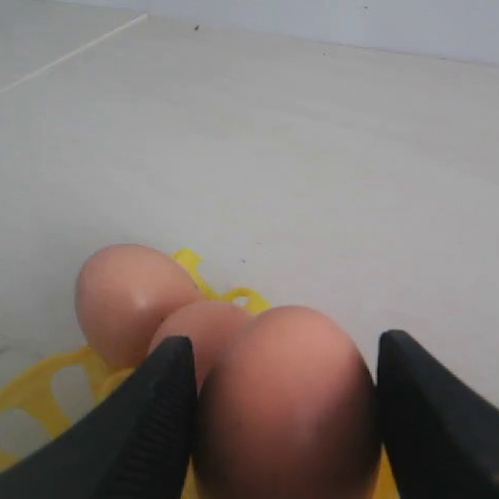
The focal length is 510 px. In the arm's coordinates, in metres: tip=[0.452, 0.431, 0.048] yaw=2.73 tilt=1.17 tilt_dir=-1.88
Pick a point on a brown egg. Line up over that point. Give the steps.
Brown egg: pixel (285, 406)
Going straight down, the gripper lands at: (284, 372)
Offset right in the image ≈ 0.003 m
Offset up in the image ≈ -0.016 m
Image right, in the arm's axes = (cos(yaw), sin(yaw)) = (cos(2.73), sin(2.73)) = (-0.916, 0.400)
Image up, in the arm's axes = (-sin(yaw), cos(yaw)) = (-0.400, -0.916)
Move = offset right × image right + offset up × image up = 0.003 × (-0.916, 0.400) + (-0.016) × (-0.400, -0.916) = (0.004, 0.016) m
New position = tip + move = (0.452, 0.431) + (0.004, 0.016) = (0.456, 0.447) m
Distance to move = √(0.004² + 0.016²) = 0.016 m
Lined up to begin with (within 0.02 m)? 0.016 < 0.02, so yes
